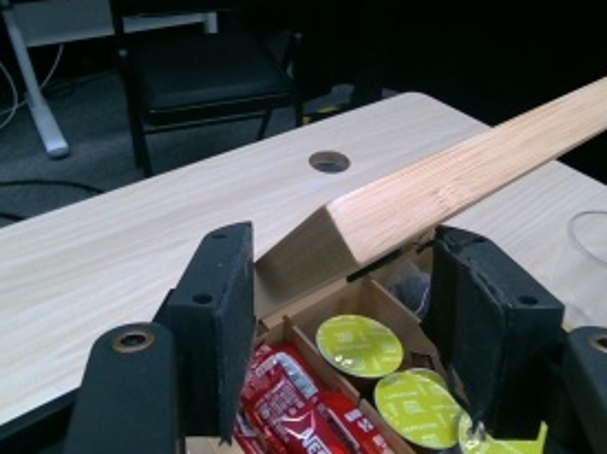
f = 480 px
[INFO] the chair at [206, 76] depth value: 49 inches
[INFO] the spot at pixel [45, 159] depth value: 67 inches
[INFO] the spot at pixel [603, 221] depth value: 15 inches
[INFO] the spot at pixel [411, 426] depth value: 10 inches
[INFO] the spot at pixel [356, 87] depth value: 71 inches
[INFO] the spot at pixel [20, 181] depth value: 62 inches
